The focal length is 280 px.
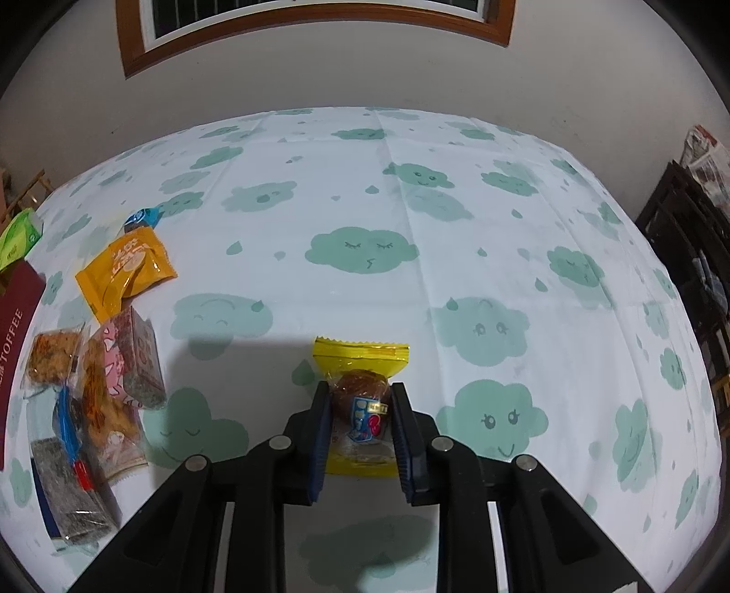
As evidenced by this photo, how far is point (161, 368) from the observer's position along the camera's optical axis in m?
0.131

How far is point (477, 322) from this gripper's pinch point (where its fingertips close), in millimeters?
80

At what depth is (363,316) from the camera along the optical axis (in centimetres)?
15.4

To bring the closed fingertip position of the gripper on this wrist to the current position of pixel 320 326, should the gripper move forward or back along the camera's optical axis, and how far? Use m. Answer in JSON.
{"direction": "forward", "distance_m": 0.021}

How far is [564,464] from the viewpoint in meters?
0.107

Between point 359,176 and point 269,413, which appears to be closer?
point 269,413

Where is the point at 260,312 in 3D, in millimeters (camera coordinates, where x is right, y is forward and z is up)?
(-57, 154, 2)

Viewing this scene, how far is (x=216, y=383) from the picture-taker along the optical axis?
0.130 metres

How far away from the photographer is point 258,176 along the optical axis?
0.235 m

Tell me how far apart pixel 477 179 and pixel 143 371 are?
1.036ft

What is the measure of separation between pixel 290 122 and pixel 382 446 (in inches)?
16.34

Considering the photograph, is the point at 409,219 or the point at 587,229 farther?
the point at 587,229

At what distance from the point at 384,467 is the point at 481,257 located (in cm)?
15.1

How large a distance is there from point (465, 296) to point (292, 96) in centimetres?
108.5

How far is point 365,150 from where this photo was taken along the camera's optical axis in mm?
267

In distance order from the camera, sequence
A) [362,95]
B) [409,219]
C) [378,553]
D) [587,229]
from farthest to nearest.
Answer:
1. [362,95]
2. [587,229]
3. [409,219]
4. [378,553]

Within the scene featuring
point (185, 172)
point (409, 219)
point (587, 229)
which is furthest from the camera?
point (185, 172)

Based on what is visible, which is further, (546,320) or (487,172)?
(487,172)

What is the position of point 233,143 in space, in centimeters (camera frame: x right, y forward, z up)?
(-16.5, 29.0, 22.4)

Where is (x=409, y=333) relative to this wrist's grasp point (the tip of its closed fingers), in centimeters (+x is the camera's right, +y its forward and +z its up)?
(2.6, 2.0, 2.7)

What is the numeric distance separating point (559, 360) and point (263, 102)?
118.8 centimetres

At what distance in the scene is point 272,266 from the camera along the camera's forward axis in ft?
0.565

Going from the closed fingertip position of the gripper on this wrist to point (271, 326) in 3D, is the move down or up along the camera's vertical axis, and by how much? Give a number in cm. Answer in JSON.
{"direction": "up", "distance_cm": 3.0}

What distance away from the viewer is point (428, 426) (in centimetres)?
8.4

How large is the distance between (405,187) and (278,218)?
0.112m

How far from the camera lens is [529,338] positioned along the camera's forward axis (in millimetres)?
149

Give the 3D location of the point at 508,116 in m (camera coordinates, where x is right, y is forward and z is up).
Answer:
(0.623, 0.833, 0.835)
